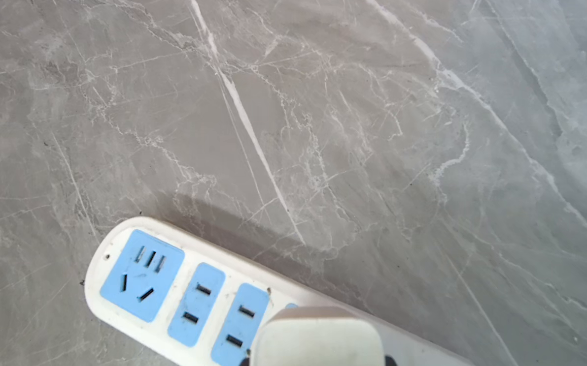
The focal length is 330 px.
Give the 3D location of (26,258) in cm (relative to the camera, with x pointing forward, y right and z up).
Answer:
(22.0, -16.5, -4.4)

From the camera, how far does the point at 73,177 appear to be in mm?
235

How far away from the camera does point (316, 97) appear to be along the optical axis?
0.220 meters

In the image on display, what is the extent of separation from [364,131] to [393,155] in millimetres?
23

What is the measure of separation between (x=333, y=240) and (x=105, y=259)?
11.8 cm

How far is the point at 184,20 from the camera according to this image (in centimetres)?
26.7

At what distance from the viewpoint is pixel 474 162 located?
0.605 ft

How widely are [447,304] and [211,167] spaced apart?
0.156 metres

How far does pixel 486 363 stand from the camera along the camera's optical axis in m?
0.150

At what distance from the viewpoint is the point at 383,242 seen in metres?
0.179

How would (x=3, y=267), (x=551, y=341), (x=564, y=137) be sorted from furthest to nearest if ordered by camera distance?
(x=3, y=267), (x=564, y=137), (x=551, y=341)

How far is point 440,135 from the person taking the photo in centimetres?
19.4

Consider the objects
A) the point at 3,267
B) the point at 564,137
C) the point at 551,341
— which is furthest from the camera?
the point at 3,267

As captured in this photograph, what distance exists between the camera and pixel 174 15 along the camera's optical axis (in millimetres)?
271

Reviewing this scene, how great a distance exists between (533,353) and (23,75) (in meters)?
0.381

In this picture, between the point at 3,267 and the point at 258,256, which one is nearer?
the point at 258,256

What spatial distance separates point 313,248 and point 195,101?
5.07 inches

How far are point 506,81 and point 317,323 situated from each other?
0.197 meters

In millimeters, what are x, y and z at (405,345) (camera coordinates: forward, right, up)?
(136, 48, -64)

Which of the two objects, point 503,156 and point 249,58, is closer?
point 503,156

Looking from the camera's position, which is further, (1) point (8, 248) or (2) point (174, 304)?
(1) point (8, 248)

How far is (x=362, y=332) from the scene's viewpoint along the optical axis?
78 mm

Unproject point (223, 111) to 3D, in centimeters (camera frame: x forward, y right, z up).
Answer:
(23.0, -4.6, 4.5)
